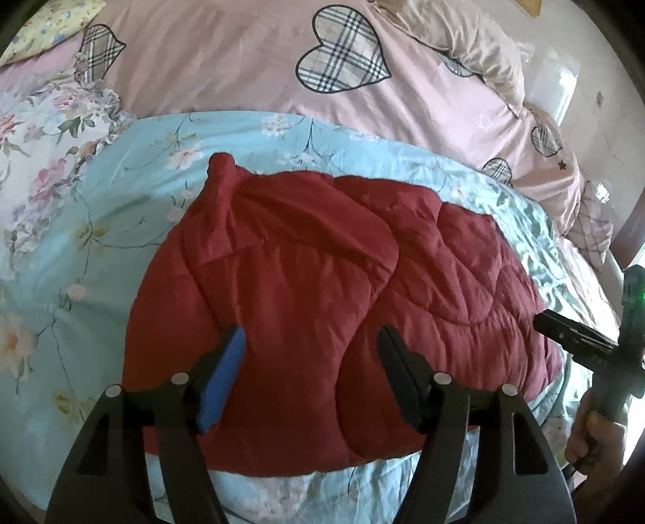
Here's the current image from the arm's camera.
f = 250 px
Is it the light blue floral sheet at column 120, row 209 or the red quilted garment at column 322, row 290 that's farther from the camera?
The light blue floral sheet.

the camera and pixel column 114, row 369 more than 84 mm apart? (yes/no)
Yes.

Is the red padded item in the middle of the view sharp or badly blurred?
Fairly sharp

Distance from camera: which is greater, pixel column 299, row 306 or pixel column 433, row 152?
Pixel column 433, row 152.

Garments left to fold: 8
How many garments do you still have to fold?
8 garments

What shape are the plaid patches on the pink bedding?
Heart-shaped

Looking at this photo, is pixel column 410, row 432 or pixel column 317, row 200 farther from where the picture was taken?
Pixel column 317, row 200.

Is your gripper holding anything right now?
No, the jaws are open and nothing is gripped between them.

